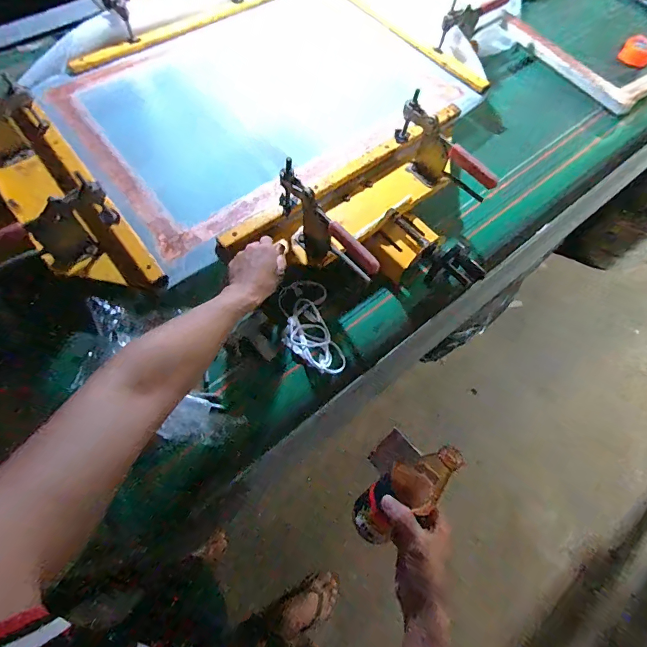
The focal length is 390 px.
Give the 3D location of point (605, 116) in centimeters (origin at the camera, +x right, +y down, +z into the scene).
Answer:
(68.1, -50.0, 94.8)

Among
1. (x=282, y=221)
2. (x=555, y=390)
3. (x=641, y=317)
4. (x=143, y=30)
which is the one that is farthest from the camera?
(x=555, y=390)

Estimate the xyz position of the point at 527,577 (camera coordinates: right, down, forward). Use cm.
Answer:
(75.9, 94.5, 146.5)

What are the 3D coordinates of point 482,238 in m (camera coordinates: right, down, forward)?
(0.339, -0.182, 0.840)

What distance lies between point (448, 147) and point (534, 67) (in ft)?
1.900

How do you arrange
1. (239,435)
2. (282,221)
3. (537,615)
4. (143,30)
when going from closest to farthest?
(239,435) < (282,221) < (143,30) < (537,615)

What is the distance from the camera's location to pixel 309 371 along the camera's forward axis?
2.187 feet

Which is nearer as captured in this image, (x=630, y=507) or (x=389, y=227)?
(x=389, y=227)

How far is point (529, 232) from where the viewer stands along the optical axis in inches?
32.98

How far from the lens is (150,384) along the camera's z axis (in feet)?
1.329

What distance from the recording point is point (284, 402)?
2.151ft

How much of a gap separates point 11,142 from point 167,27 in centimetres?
45.1

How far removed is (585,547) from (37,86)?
2087mm

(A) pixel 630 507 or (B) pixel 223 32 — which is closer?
(B) pixel 223 32

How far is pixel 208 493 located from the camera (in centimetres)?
60.3

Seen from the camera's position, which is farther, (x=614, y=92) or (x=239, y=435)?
(x=614, y=92)

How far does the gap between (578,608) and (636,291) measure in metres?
1.247

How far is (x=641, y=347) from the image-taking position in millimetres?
1629

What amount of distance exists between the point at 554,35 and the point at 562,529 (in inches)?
65.93

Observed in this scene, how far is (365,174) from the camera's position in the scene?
789 millimetres

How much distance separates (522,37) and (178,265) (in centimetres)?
108.6

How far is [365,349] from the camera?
727 millimetres

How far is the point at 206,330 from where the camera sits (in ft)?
1.602
